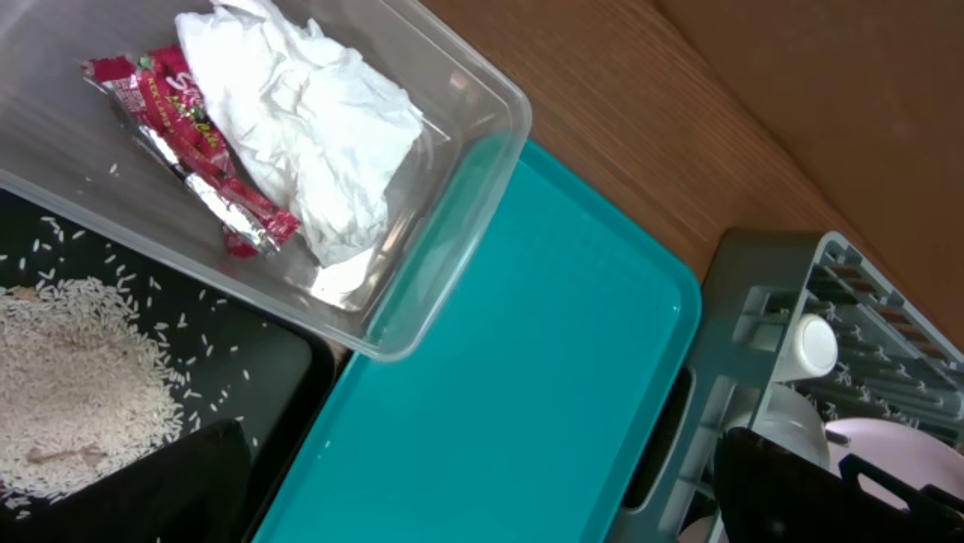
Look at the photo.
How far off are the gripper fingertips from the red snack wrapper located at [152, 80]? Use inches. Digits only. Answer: 11.5
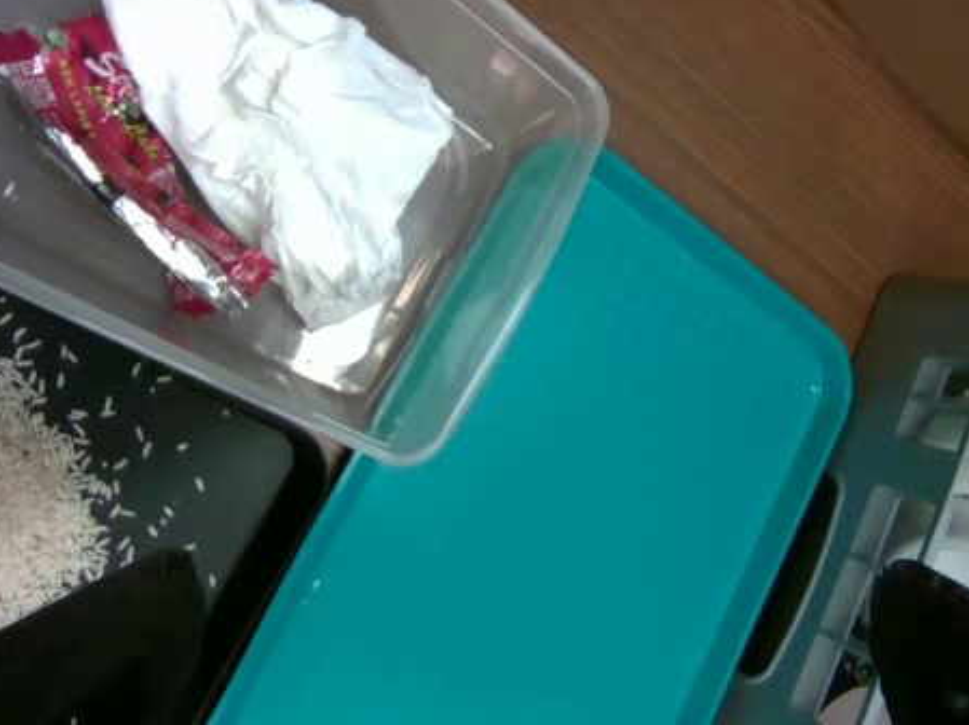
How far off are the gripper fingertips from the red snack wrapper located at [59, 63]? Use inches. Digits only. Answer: 11.5
